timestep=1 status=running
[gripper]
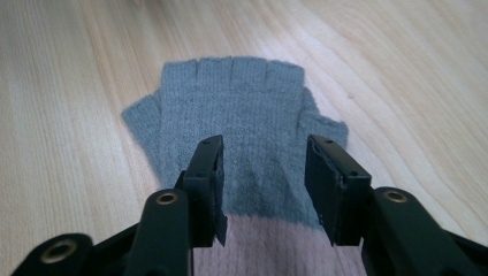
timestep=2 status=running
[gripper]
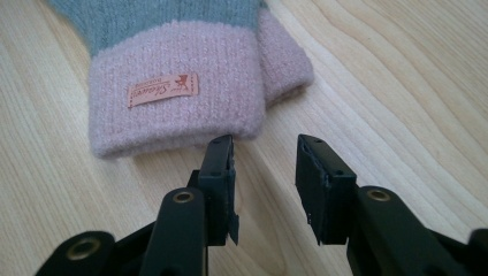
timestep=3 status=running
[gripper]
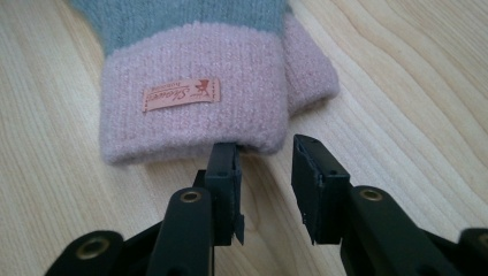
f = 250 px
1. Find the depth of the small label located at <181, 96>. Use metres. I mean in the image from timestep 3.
The camera is 0.107 m from the small label located at <181, 96>.
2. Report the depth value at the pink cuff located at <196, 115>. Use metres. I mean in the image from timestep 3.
That's 0.105 m.
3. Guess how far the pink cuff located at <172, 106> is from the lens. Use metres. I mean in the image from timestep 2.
I'd estimate 0.113 m.
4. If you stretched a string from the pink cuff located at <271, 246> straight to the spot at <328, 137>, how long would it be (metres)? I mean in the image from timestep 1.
They're about 0.071 m apart.
